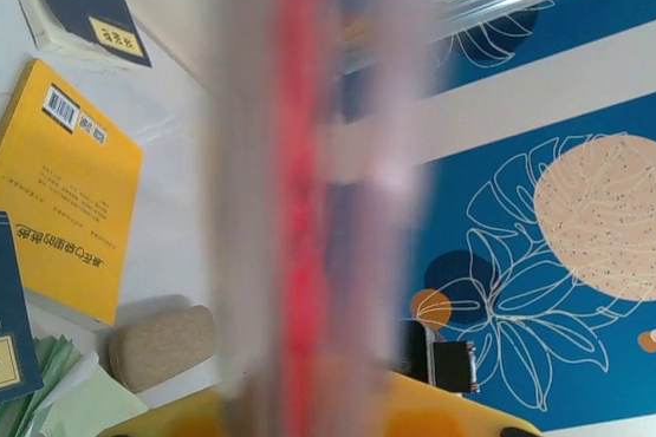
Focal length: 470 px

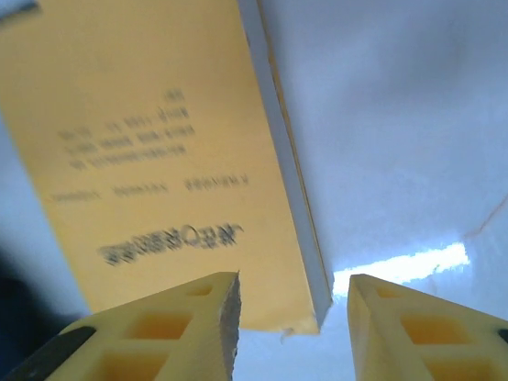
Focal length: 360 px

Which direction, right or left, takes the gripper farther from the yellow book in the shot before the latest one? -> right
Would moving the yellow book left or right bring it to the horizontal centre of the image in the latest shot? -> right
